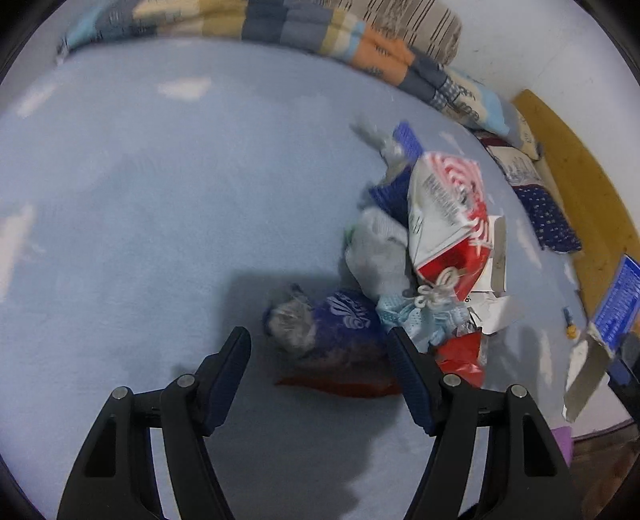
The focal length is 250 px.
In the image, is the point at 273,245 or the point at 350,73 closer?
the point at 273,245

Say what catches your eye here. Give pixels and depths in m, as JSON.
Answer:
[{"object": "grey bag", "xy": [380, 251], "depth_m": 0.131}, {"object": "crumpled blue wrapper", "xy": [320, 324], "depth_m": 0.112}, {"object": "light blue mask", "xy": [416, 315], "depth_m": 0.116}, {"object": "red-and-white spiral box", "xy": [452, 216], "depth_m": 0.105}, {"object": "blue cloud-print bed", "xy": [140, 223], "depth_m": 0.138}]

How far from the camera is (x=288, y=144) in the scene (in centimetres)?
23.2

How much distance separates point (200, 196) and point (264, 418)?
159mm

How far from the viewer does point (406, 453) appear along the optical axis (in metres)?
0.133

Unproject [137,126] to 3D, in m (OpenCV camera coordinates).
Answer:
(-0.190, -0.147, 0.174)

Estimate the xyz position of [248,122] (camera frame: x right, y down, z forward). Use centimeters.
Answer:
(-7.7, -15.8, 23.0)

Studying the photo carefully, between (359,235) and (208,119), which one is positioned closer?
(359,235)

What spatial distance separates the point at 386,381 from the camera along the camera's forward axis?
0.442ft

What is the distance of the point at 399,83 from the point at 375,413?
782 millimetres

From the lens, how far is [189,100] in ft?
0.716

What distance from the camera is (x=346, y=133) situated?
288 mm

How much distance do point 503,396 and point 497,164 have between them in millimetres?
926

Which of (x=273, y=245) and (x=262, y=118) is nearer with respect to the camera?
(x=273, y=245)

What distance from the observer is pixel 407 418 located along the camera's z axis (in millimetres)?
147

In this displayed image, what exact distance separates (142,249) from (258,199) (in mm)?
97

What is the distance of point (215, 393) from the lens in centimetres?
6.8

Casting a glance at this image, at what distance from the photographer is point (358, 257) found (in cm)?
14.1
